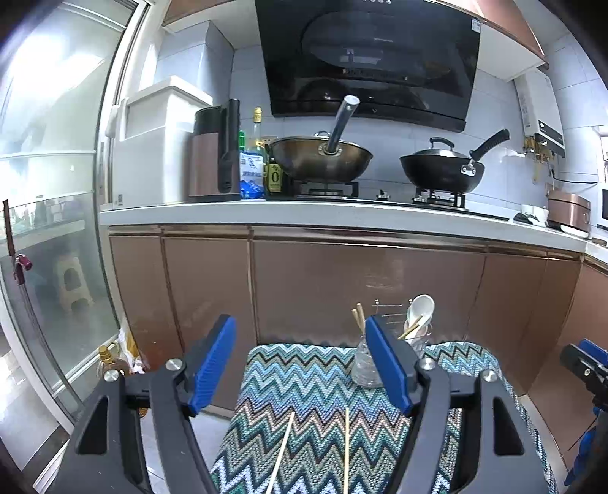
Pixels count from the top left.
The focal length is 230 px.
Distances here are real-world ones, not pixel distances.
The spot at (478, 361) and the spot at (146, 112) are 110 cm apart.
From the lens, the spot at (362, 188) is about 97 cm away.
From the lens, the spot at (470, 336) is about 50 cm away.
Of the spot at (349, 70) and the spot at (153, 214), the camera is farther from the spot at (349, 70).
